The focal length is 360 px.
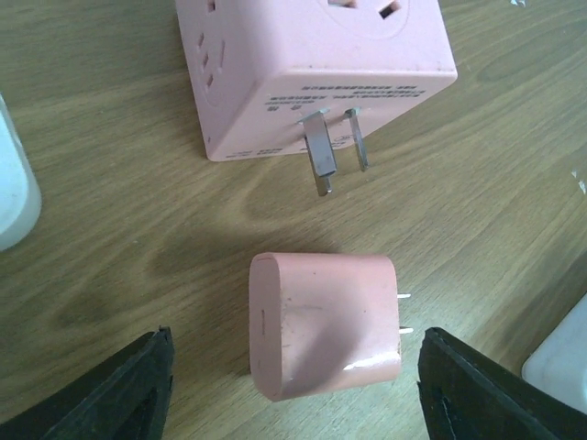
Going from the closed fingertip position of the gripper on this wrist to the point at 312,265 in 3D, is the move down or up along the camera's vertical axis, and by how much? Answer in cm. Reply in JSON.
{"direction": "up", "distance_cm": 2.2}

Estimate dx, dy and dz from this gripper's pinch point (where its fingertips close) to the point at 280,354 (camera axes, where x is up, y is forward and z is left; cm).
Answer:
(-0.1, 0.2, 0.4)

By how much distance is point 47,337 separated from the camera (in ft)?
0.319

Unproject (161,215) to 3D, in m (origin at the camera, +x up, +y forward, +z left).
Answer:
(0.003, 0.115, 0.042)

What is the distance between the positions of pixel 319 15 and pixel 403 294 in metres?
0.111

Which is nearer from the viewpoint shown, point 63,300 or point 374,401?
point 63,300

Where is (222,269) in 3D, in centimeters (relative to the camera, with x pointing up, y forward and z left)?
(-1.5, 12.0, 2.3)

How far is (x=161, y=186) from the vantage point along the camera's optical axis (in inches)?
4.58

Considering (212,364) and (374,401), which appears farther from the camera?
(374,401)

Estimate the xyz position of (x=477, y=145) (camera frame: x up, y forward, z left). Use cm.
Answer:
(4.1, 18.7, -9.7)

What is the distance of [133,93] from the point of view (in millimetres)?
117

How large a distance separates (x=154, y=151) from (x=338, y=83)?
66mm

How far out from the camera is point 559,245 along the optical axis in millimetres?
204

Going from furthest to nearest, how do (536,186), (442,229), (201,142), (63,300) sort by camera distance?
1. (536,186)
2. (442,229)
3. (201,142)
4. (63,300)

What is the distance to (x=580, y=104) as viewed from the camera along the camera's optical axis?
238 millimetres

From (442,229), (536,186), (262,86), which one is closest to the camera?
(262,86)

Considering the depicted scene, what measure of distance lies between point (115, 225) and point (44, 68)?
0.052 metres

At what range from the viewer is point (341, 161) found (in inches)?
5.83

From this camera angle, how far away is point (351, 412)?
13.2cm

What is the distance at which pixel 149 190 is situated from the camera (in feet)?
0.375

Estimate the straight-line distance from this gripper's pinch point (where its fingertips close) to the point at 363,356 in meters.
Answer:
0.025

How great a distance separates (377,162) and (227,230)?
0.074 m

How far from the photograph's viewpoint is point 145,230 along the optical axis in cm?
11.2

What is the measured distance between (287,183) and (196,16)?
6.1cm

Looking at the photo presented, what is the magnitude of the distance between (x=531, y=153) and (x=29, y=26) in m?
0.239

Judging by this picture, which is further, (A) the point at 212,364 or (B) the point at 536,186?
(B) the point at 536,186

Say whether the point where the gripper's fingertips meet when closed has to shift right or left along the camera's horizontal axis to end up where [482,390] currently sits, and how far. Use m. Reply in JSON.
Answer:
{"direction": "right", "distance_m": 0.032}
